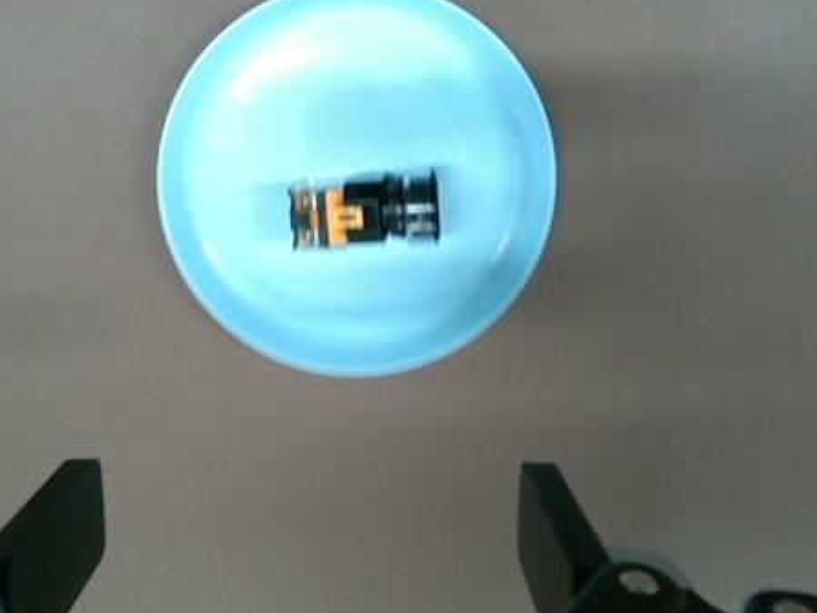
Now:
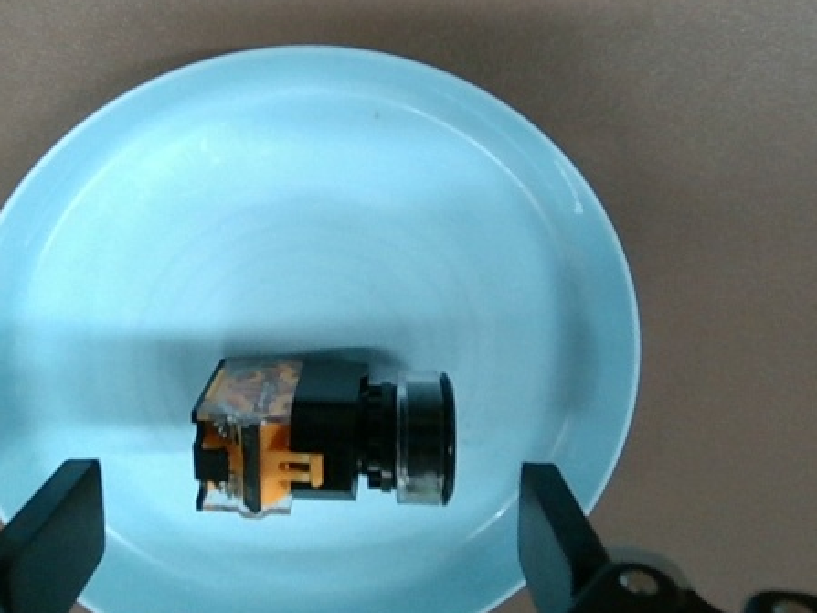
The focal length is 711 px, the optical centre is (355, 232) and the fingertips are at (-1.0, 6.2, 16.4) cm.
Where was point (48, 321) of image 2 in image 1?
[206, 162]
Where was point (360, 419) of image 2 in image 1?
[383, 192]
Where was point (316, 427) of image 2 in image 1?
[357, 194]
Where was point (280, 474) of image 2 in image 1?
[339, 223]
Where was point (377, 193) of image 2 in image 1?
[393, 71]
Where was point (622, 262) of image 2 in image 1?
[541, 110]
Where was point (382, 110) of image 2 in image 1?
[394, 21]
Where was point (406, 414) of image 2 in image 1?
[408, 190]
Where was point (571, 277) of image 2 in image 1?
[513, 120]
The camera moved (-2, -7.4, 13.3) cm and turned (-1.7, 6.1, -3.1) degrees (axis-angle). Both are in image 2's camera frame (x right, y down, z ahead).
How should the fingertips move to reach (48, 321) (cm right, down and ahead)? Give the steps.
Match in image 1: (206, 162)
Lens distortion: small
With the camera's turn undone = (206, 162) rotated by (1.7, -6.1, 3.1) degrees = (129, 128)
Disparity in y = 128 - 321 = -193 px
Pixels from centre = 128 - 232 = -104 px
Depth = (focal length * move down - pixels from centre * move ahead) / disparity = (711 * (-7.4) - (-104) * 13.3) / (-193) = (-5261.4 - (-1383.2)) / (-193) = -3878.2 / (-193) = 20.1 cm
Right of the camera = (x - centre x) * depth / focal length = (48 - 355) * 20.1 / 711 = -8.7 cm
Down from the camera = (y - centre y) * depth / focal length = (321 - 232) * 20.1 / 711 = 2.5 cm
From the fingertips = (right, down, depth) - fingertips = (-8.7, 2.5, 20.1) - (-1.0, 6.2, 16.4) = (-7.7, -3.7, 3.7) cm
Between the fingers? no
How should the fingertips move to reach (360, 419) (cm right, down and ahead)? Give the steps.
Match in image 1: (383, 192)
Lens distortion: small
With the camera's turn undone = (383, 192) rotated by (1.7, -6.1, 3.1) degrees = (310, 170)
Disparity in y = 170 - 419 = -249 px
Pixels from centre = 170 - 232 = -62 px
Depth = (focal length * move down - pixels from centre * move ahead) / disparity = (711 * (-7.4) - (-62) * 13.3) / (-249) = (-5261.4 - (-824.6)) / (-249) = -4436.8 / (-249) = 17.8 cm
Right of the camera = (x - centre x) * depth / focal length = (360 - 355) * 17.8 / 711 = 0.1 cm
Down from the camera = (y - centre y) * depth / focal length = (419 - 232) * 17.8 / 711 = 4.7 cm
From the fingertips = (right, down, depth) - fingertips = (0.1, 4.7, 17.8) - (-1.0, 6.2, 16.4) = (1.1, -1.5, 1.4) cm
Between the fingers? no
